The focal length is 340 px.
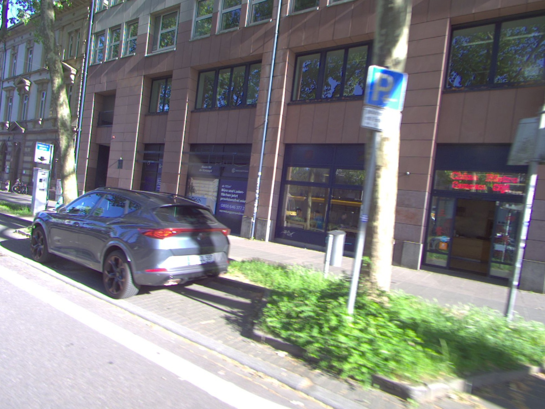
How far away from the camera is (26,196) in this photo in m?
23.5

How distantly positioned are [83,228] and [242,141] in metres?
10.0

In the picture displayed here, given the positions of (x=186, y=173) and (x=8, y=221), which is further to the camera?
(x=186, y=173)

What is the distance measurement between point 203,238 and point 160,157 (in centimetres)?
1431

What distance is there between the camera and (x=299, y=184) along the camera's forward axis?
13.3 metres

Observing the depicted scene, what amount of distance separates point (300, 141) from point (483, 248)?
8.92 m

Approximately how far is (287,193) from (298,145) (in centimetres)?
249

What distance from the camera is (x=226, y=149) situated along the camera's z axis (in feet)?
51.0

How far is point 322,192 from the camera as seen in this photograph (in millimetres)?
17872

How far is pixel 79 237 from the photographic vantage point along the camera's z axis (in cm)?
541

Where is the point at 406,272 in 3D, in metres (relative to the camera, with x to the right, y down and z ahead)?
(3.75, 1.84, 9.37)

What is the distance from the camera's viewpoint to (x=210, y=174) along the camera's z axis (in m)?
16.1

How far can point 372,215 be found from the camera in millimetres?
4268

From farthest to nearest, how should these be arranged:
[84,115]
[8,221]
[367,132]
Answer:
1. [84,115]
2. [8,221]
3. [367,132]

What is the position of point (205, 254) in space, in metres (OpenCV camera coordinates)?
(-1.02, 0.73, 5.08)

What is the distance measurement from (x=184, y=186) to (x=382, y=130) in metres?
14.2

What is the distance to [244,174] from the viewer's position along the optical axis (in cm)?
1495

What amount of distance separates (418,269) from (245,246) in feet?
17.6

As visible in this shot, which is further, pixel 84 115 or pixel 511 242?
pixel 84 115

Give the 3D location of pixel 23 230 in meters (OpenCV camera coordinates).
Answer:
(-6.56, 0.68, 8.85)

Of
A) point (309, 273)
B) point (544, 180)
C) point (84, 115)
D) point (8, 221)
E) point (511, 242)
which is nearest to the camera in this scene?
point (309, 273)

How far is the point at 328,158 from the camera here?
12.7 m
